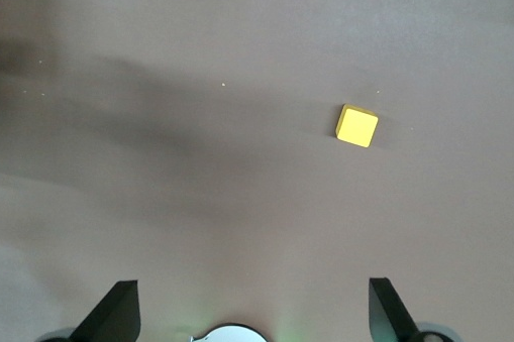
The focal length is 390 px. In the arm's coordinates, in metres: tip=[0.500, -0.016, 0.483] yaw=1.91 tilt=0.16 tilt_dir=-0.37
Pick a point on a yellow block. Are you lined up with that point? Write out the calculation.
Yellow block: pixel (356, 122)
Spot straight below the gripper: (302, 110)
Gap right in the image ~ 0.084 m
Gap up in the image ~ -0.012 m
Image right, in the arm's axes = (cos(yaw), sin(yaw)) = (cos(1.91), sin(1.91)) = (-0.333, 0.943)
Image up, in the arm's axes = (-sin(yaw), cos(yaw)) = (-0.943, -0.333)
Move = gap right * image right + gap up * image up = 0.084 * (-0.333, 0.943) + (-0.012) * (-0.943, -0.333) = (-0.017, 0.083) m
Goal = tip + move = (0.500, -0.016) + (-0.017, 0.083) = (0.483, 0.067) m
Distance to move = sqrt((-0.017)**2 + 0.083**2) = 0.085 m
Lined up (within 0.02 m)? 0.085 >= 0.02, so no
